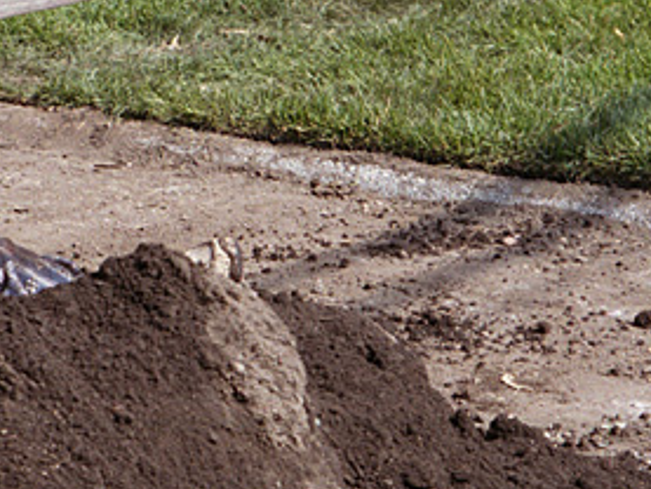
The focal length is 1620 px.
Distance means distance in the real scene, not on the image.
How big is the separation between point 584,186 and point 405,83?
1.10m

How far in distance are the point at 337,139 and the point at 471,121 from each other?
468mm

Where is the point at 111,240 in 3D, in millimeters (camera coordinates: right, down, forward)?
(-643, -11, 4853)

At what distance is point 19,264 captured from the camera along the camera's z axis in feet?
11.9

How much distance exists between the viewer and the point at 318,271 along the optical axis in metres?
4.68

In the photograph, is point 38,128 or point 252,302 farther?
point 38,128

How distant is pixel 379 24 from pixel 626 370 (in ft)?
11.0

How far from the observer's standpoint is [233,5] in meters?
7.43

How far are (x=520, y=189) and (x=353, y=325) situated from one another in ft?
7.30

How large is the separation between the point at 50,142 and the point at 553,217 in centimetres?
193

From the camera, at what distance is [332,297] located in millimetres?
4450

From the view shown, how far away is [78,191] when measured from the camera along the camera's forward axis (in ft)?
17.6

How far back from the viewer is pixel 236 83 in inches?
250

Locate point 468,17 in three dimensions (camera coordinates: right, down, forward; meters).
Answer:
(0.61, -0.98, 7.15)

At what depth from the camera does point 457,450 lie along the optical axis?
299cm

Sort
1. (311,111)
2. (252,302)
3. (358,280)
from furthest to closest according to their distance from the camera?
(311,111), (358,280), (252,302)

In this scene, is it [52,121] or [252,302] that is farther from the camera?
[52,121]

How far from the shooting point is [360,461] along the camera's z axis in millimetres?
2882

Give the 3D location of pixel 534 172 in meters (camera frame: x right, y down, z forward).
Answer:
(0.68, -0.24, 5.46)

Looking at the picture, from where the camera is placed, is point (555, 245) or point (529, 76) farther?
point (529, 76)

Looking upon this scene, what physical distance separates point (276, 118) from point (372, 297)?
160cm

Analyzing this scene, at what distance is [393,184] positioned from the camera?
215 inches

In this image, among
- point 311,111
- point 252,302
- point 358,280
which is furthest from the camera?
point 311,111
